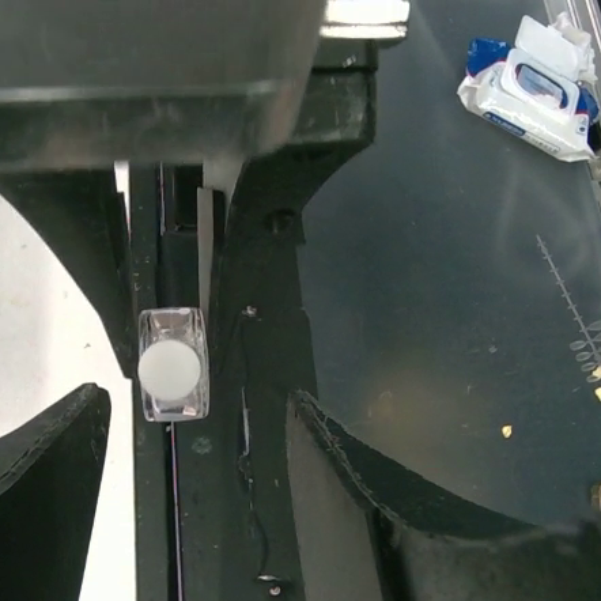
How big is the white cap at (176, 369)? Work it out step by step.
Actual size ≈ 1.5 cm
Edges: (138, 369), (200, 369)
Size in pixels = 200 − 138 = 62 px
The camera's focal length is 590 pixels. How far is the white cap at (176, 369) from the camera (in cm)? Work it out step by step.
Depth = focal length × actual size / size in pixels = 590 × 1.5 / 62 = 14.3 cm
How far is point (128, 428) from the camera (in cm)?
49.9
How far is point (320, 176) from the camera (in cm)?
12.4
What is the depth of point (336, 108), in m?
0.100
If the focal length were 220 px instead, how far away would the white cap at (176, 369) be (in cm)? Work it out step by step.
Depth = focal length × actual size / size in pixels = 220 × 1.5 / 62 = 5.3 cm
